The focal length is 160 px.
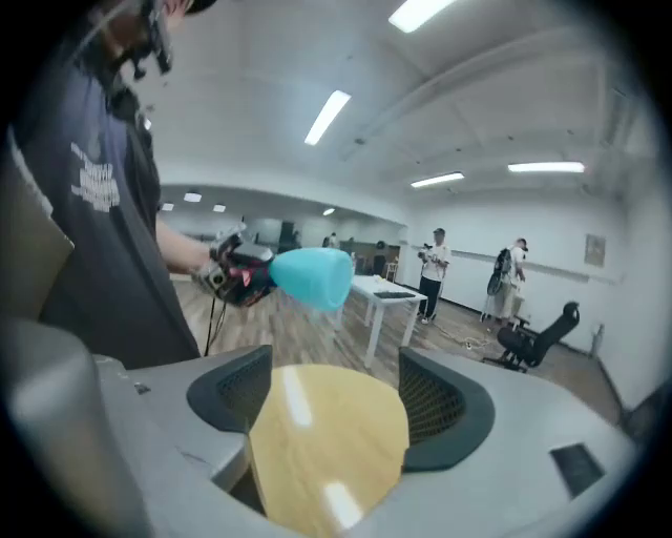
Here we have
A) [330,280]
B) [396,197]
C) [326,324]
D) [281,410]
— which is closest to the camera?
[330,280]

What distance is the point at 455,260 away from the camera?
12.091 feet

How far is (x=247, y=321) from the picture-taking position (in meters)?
2.110

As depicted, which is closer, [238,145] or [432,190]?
[238,145]

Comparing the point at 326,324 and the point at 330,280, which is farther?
the point at 326,324

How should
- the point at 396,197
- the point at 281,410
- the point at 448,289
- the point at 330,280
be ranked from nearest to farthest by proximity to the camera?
the point at 330,280 < the point at 281,410 < the point at 448,289 < the point at 396,197

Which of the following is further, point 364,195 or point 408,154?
point 364,195

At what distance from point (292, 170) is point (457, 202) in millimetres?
4472

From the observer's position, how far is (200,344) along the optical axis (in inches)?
57.13

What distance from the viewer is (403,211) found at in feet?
16.430

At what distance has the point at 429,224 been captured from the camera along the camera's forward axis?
14.550 ft

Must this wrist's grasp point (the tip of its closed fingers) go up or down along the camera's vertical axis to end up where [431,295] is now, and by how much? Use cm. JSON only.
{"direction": "down", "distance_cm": 45.9}

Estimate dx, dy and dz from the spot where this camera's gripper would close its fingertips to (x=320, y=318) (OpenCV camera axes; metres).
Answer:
(-0.216, 0.778, 2.403)

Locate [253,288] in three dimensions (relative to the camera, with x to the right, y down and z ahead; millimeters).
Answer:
(-148, 38, 271)

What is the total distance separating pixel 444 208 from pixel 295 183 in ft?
13.816

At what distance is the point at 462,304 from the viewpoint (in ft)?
11.264

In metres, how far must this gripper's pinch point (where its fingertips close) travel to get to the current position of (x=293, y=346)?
1.906

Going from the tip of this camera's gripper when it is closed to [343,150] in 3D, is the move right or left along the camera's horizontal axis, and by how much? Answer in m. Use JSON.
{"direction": "right", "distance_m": 0.232}

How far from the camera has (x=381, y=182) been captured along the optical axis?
4.389 meters

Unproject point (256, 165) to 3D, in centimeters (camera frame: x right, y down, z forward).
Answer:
(-184.0, -242.4, 316.5)

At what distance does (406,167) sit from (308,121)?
8.574 feet

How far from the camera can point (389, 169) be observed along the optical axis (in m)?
3.740

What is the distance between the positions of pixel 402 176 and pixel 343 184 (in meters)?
1.679

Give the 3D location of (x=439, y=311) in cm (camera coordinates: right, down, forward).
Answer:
(241.1, 100.6, 320.2)

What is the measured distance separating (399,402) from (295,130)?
13.441 feet

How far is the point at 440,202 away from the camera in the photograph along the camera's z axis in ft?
13.281

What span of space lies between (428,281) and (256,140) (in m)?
4.796
